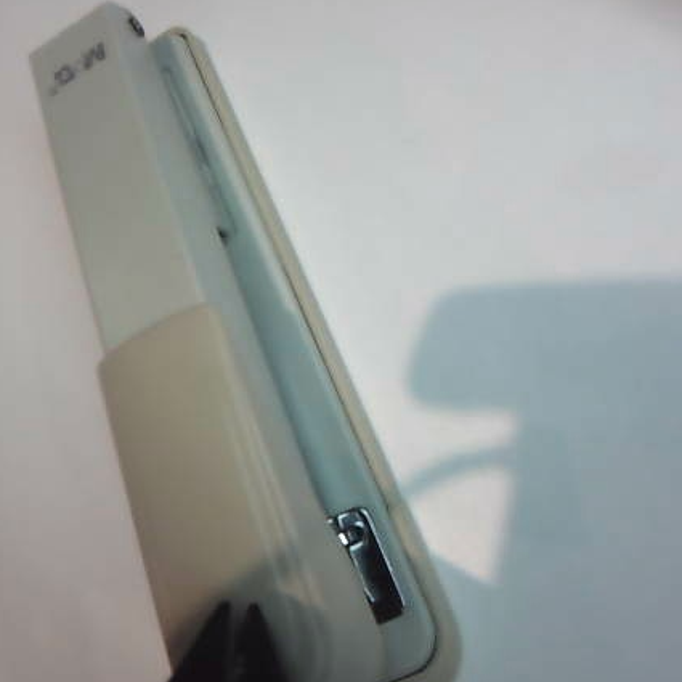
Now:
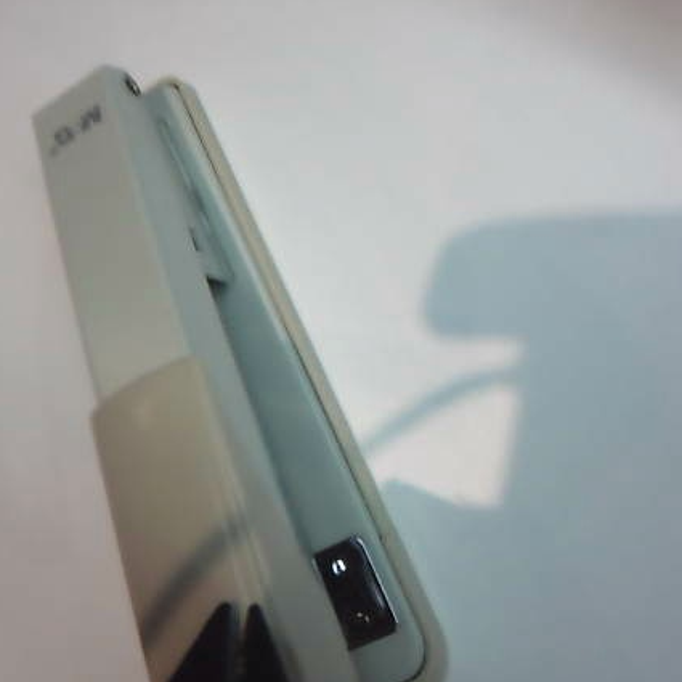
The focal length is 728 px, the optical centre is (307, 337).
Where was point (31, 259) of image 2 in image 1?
[24, 219]
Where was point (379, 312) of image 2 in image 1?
[393, 269]
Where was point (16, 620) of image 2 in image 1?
out of view
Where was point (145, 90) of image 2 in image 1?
[150, 37]
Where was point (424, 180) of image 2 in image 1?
[444, 129]
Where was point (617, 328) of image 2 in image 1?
[655, 282]
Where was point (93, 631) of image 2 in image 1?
[71, 617]
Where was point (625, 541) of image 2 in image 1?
[663, 517]
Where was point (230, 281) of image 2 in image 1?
[235, 232]
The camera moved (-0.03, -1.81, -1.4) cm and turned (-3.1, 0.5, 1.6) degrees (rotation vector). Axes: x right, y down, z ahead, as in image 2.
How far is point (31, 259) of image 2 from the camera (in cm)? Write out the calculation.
In image 1: (24, 219)
Lens distortion: small
With the camera's turn undone = (24, 219) rotated by (3.1, -0.5, -1.6) degrees = (10, 186)
Parallax in y = 186 - 259 = -73 px
Pixels from centre = 186 - 337 = -151 px
Depth = (focal length * move down - pixels from centre * move ahead) / parallax = (728 * (-1.81) - (-151) * (-1.4)) / (-73) = (-1317.68 - 211.4) / (-73) = -1529.08 / (-73) = 20.9 cm
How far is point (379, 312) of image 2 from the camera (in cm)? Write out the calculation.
In image 1: (393, 269)
Lens distortion: small
With the camera's turn undone = (393, 269) rotated by (3.1, -0.5, -1.6) degrees = (385, 227)
Parallax in y = 227 - 312 = -85 px
Pixels from centre = 227 - 337 = -110 px
Depth = (focal length * move down - pixels from centre * move ahead) / parallax = (728 * (-1.81) - (-110) * (-1.4)) / (-85) = (-1317.68 - 154) / (-85) = -1471.68 / (-85) = 17.3 cm
